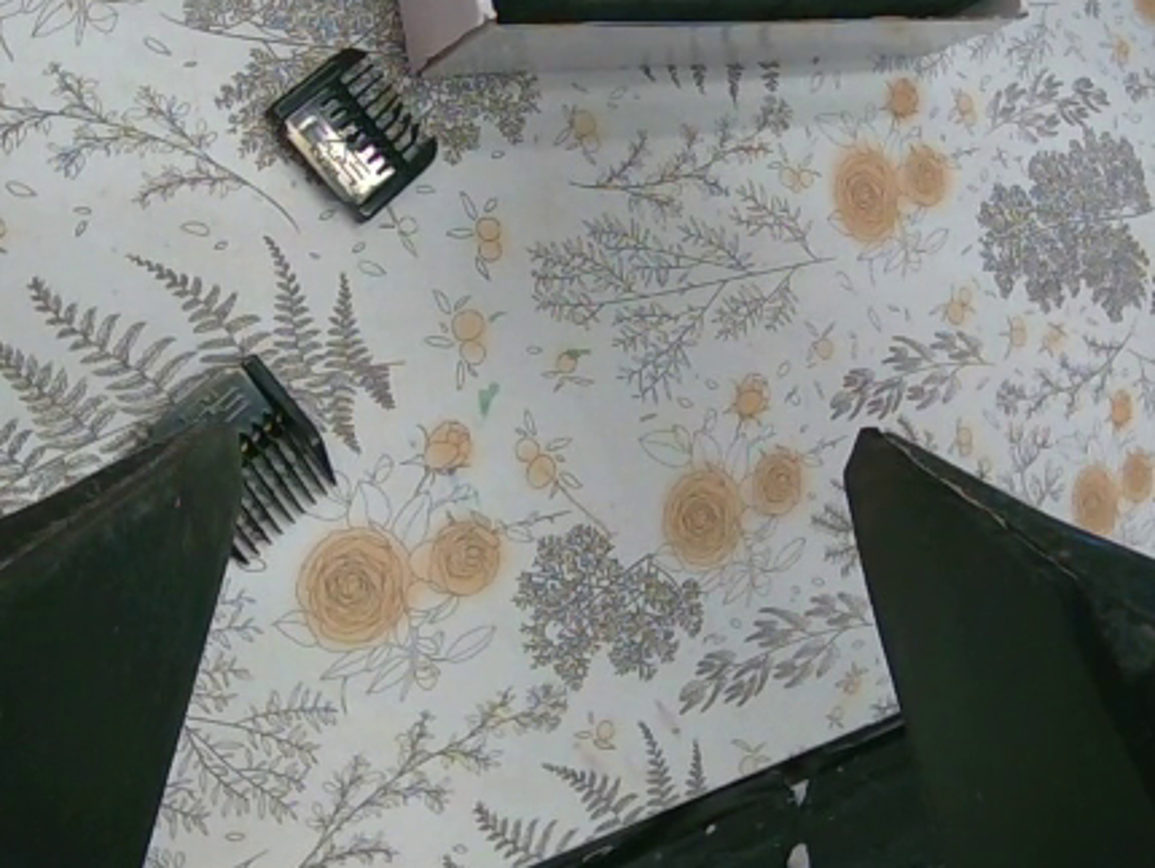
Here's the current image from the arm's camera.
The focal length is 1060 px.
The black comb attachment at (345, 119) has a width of 0.048m.
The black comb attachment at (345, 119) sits 0.355m from the camera.
